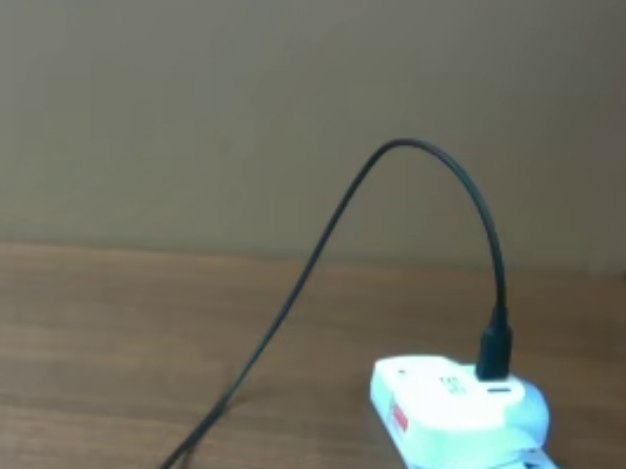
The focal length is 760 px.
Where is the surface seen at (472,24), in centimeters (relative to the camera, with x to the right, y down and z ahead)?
(11.2, -15.1, 58.5)

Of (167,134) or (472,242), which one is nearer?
(167,134)

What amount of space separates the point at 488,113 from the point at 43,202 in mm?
361

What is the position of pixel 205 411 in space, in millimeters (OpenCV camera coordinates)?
(-63, 102, 430)

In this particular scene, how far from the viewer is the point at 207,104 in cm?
59.3

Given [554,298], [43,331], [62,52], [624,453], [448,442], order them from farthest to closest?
[554,298]
[62,52]
[43,331]
[624,453]
[448,442]

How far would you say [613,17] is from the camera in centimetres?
59.1

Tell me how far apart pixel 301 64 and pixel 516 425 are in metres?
0.329

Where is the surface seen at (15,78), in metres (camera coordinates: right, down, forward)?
(-0.233, -0.123, 0.574)

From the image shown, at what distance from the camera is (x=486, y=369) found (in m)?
0.376

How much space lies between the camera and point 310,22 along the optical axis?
0.575 metres

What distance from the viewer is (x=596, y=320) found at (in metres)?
0.587

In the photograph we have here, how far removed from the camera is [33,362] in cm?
45.5

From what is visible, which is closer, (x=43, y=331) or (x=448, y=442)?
(x=448, y=442)

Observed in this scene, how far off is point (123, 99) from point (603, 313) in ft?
1.300

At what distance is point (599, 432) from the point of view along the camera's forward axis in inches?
17.94

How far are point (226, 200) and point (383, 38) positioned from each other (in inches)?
6.80

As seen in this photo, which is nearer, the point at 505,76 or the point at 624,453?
the point at 624,453

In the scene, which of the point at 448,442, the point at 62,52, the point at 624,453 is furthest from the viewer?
the point at 62,52

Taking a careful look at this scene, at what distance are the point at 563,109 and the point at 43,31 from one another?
0.398 meters

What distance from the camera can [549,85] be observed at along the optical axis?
23.89 inches

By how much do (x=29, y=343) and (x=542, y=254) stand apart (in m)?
0.417

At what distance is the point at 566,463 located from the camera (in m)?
0.426
